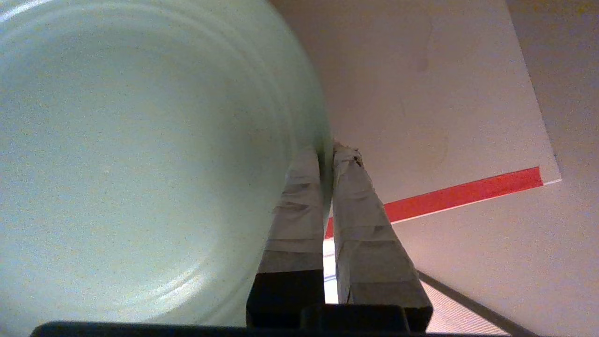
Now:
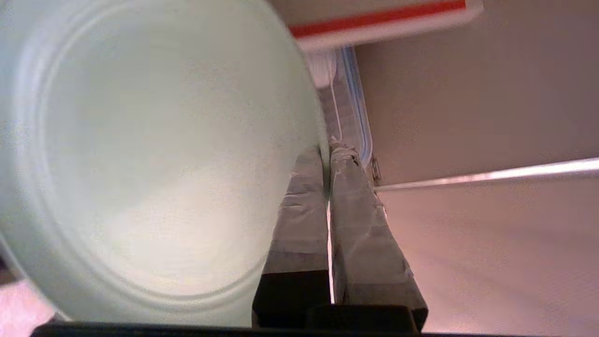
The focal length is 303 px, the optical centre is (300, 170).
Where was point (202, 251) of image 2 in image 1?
out of view
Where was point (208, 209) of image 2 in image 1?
out of view
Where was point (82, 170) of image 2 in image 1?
out of view
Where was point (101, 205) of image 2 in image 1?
out of view
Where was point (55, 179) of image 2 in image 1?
out of view
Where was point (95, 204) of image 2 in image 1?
out of view
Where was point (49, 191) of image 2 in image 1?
out of view
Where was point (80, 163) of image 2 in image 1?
out of view
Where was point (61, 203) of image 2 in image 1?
out of view
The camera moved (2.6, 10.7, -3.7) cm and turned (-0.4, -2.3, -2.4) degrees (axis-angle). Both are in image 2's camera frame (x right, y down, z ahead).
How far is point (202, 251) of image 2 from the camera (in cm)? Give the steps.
Match in image 1: out of view, so can't triangulate
Depth by eye ≈ 18.2 cm
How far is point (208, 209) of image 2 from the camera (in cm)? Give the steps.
Match in image 1: out of view, so can't triangulate
Depth by eye ≈ 17.6 cm
